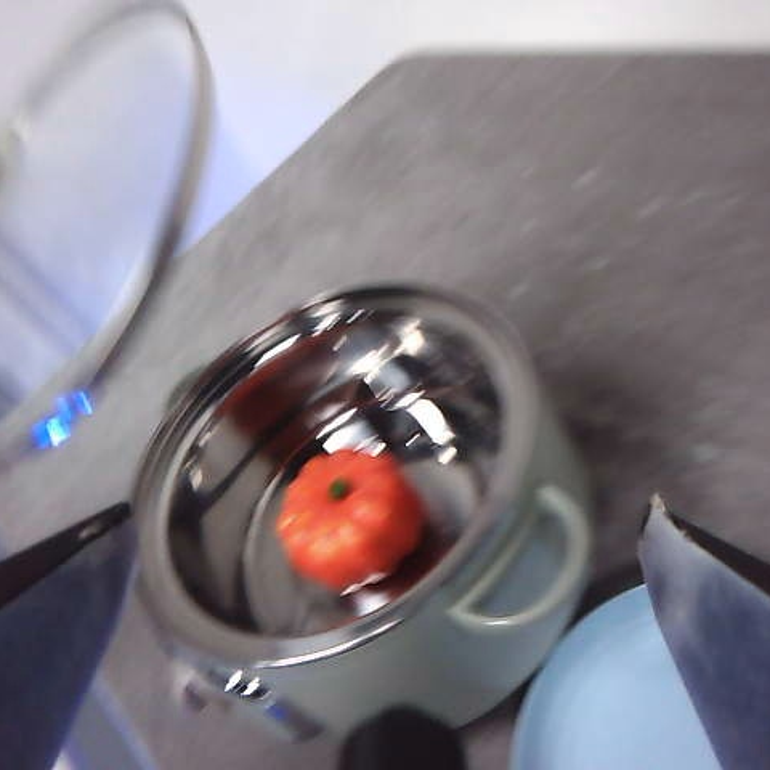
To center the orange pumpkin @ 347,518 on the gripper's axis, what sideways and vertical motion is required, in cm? Left 2.3 cm, down 13.3 cm.
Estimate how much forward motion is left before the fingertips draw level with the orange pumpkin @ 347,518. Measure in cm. Approx. 21.4 cm.
